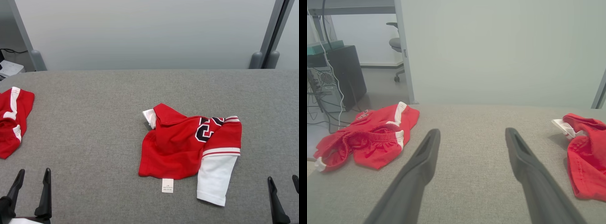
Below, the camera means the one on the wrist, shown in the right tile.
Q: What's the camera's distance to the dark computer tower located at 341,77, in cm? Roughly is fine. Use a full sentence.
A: The dark computer tower located at 341,77 sits 142 centimeters from the camera.
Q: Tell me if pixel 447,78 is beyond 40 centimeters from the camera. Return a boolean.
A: True
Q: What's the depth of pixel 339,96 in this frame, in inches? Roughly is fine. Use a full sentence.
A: Pixel 339,96 sits 54 inches from the camera.
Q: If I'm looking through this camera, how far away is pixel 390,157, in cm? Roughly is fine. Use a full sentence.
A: In this image, the depth of pixel 390,157 is roughly 32 centimeters.
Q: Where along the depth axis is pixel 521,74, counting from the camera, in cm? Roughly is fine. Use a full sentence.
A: The z-distance from the camera to pixel 521,74 is 81 centimeters.
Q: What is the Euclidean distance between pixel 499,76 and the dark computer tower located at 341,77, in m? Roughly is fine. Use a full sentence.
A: Between pixel 499,76 and the dark computer tower located at 341,77, the distance is 1.28 meters.
